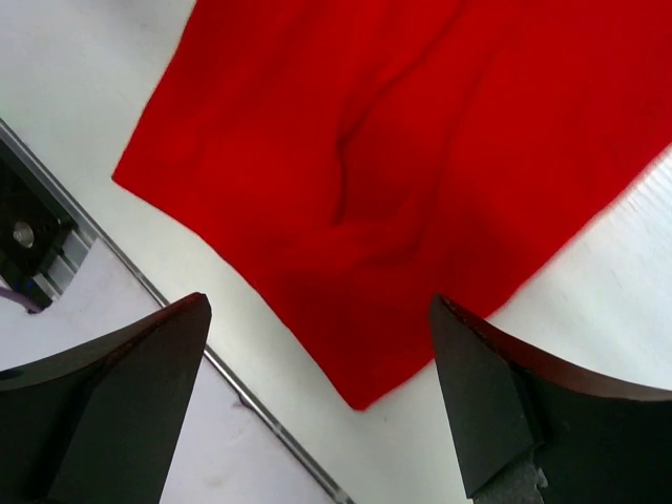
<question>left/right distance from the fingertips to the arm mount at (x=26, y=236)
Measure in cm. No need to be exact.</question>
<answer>23 centimetres left</answer>
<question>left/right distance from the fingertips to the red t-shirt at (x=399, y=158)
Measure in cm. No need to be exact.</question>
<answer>4 centimetres right</answer>
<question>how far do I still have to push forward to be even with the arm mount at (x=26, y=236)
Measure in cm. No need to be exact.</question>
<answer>13 centimetres</answer>
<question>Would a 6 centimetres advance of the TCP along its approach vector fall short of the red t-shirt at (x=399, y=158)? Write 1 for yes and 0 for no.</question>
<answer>1</answer>
